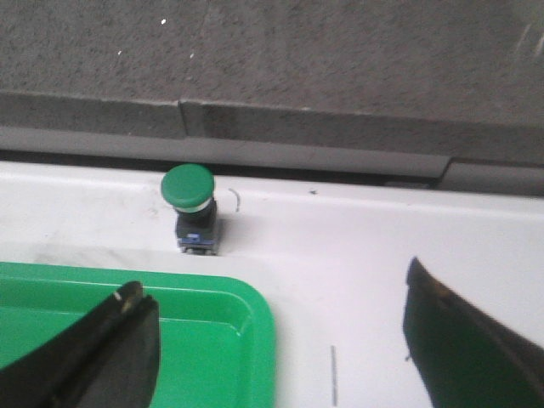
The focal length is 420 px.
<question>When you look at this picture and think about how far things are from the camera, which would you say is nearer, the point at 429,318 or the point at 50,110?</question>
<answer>point at 429,318</answer>
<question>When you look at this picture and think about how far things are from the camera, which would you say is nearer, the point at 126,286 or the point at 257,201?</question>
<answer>point at 126,286</answer>
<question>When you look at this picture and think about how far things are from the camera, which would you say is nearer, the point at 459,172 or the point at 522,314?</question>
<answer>point at 522,314</answer>
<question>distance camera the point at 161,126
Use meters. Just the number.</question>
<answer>0.334</answer>
